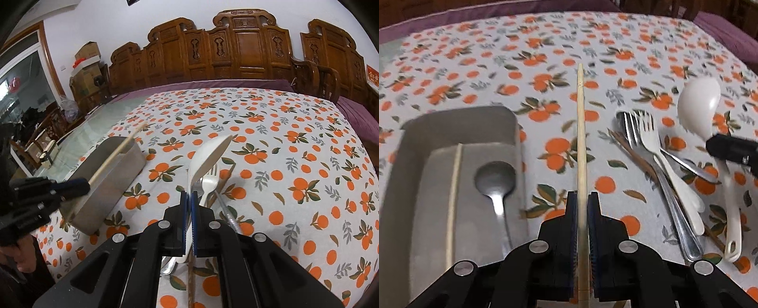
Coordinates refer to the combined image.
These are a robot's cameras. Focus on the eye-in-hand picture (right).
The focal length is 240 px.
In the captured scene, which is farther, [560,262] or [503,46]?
[503,46]

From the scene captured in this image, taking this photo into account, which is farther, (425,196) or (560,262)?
(425,196)

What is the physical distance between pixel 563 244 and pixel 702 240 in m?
0.183

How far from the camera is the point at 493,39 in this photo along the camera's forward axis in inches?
17.55

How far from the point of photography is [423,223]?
20.0 centimetres

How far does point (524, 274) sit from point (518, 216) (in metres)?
0.151

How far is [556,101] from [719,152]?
0.219 metres

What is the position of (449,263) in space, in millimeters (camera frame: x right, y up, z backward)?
(-105, -97, -180)

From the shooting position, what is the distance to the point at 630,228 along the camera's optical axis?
0.212 m

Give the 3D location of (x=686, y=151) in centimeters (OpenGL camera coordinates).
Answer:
(14.4, 0.1, -27.2)

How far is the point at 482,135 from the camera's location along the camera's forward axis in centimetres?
25.5

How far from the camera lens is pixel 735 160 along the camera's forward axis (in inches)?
5.97

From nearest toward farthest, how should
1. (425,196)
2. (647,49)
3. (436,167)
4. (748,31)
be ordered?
(425,196)
(436,167)
(647,49)
(748,31)

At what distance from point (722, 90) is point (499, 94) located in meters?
0.387

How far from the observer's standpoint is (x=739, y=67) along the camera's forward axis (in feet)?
1.455

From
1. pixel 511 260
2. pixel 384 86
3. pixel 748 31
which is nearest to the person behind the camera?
pixel 511 260

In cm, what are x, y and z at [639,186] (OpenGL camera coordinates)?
(7.3, -3.5, -24.1)

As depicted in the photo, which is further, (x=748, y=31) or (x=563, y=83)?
(x=748, y=31)

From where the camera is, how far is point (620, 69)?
383 millimetres

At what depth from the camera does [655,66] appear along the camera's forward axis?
399mm

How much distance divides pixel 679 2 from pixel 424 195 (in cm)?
102.2

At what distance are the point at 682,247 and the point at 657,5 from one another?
0.773m

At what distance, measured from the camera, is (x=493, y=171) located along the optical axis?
0.238 meters
